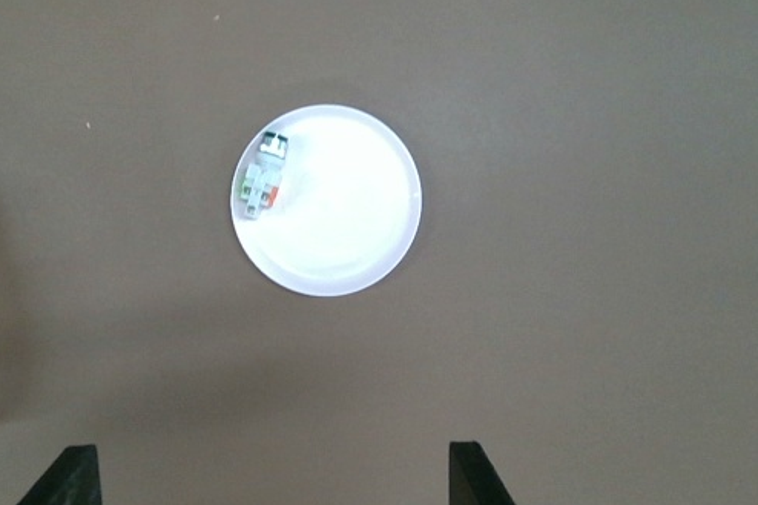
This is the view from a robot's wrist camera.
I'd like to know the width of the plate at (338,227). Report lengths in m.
0.185m
